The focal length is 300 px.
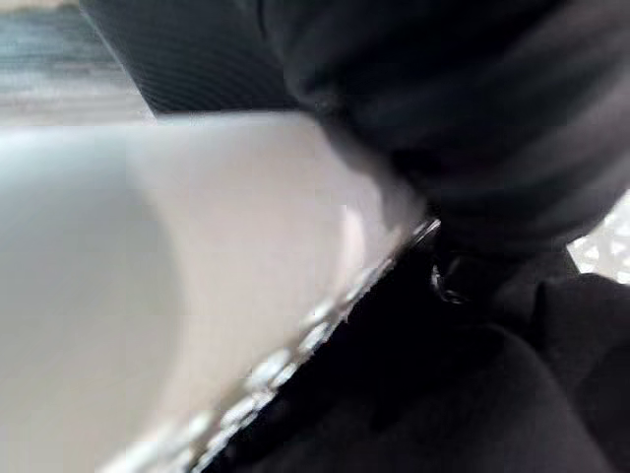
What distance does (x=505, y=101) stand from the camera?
0.204 ft

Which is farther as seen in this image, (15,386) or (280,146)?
(280,146)

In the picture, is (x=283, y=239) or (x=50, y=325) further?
(x=283, y=239)

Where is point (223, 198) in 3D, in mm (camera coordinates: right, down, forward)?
(-20, -10, 61)

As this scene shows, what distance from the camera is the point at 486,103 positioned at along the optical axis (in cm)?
6.4

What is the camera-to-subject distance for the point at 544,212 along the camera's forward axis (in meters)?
0.060

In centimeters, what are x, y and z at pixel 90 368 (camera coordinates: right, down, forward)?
(-3.6, 1.9, 4.6)

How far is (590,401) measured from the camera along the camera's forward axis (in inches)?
2.77

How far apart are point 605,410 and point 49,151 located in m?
0.129

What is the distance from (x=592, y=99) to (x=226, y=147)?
78 millimetres

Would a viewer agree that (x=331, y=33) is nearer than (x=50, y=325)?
No

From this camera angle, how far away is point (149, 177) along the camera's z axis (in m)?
0.056

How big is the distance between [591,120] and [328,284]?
2.80 inches

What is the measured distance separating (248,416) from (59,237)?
0.218 ft

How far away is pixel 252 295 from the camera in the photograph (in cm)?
6.5

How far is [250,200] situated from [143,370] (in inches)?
1.45

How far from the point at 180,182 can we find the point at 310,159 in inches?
1.24

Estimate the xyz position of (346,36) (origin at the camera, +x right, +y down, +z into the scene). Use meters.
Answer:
(0.005, -0.046, 0.065)

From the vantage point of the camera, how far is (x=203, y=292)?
5.6cm

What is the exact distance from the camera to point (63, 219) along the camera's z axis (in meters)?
0.049

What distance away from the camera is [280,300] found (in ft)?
0.233
